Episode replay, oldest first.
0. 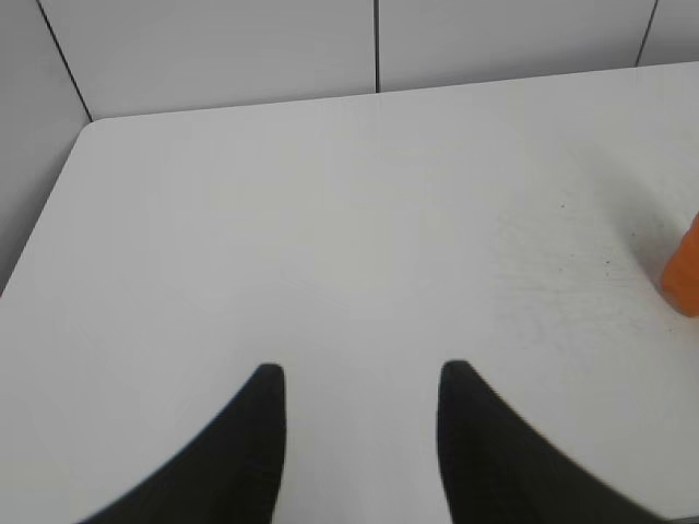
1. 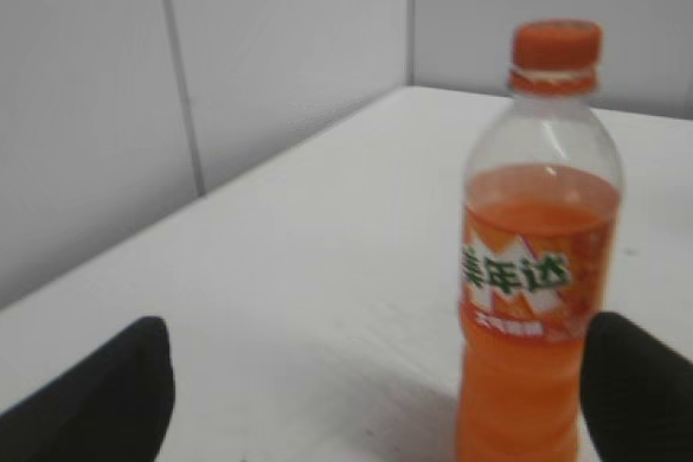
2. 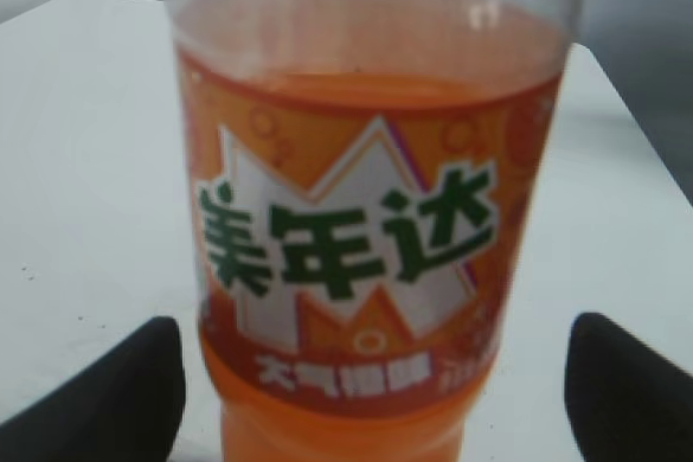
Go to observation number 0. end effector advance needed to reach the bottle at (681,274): 12 inches
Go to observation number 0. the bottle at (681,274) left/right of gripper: Right
